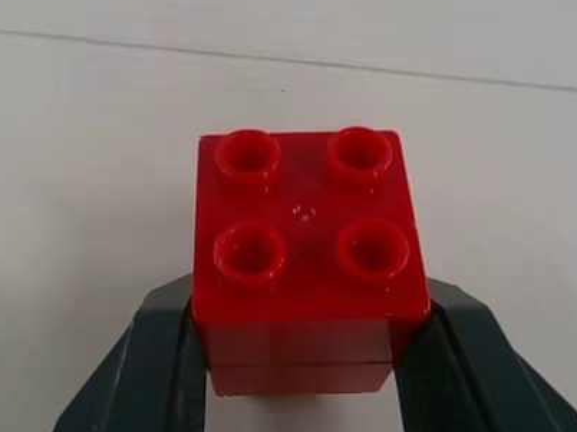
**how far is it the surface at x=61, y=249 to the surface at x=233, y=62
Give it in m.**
approximately 0.089 metres

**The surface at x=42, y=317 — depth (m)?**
approximately 0.116 metres

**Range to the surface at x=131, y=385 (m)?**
approximately 0.062 metres

